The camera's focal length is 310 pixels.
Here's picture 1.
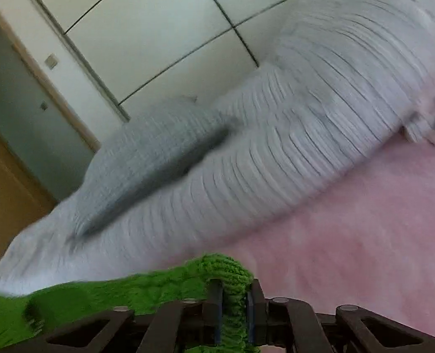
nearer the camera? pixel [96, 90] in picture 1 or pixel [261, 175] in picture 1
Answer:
pixel [261, 175] in picture 1
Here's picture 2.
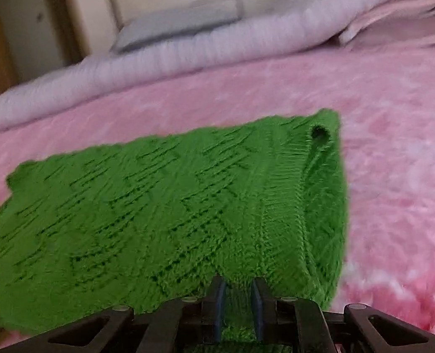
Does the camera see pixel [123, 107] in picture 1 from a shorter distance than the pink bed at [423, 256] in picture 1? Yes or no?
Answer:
no
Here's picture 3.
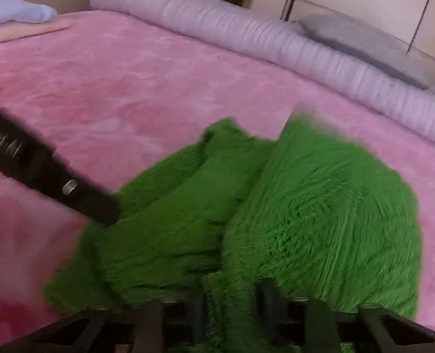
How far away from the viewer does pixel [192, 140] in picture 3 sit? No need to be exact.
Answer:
14 in
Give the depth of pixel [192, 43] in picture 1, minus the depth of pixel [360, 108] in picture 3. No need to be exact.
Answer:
33 in
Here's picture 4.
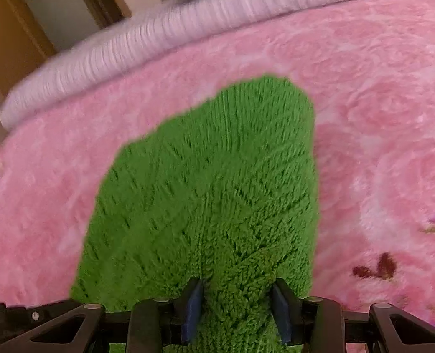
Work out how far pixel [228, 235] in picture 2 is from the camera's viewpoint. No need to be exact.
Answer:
7 in
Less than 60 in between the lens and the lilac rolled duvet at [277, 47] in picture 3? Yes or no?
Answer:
yes
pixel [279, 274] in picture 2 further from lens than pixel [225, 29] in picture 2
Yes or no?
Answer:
no
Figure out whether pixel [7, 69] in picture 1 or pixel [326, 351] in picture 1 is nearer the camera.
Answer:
pixel [326, 351] in picture 1
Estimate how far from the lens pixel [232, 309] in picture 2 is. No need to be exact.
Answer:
5 in
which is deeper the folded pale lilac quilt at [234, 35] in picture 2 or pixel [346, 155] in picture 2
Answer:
the folded pale lilac quilt at [234, 35] in picture 2
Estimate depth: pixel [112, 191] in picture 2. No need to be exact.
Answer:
10 in
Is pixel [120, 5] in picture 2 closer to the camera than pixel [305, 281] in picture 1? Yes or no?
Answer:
no
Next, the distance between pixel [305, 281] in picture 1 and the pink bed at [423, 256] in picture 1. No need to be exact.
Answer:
6 in
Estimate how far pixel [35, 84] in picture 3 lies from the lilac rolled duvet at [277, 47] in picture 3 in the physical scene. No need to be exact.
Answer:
24 in
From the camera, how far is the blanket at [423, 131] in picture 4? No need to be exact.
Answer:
9 in
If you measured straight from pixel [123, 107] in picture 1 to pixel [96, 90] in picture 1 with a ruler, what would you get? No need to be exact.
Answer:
8 in
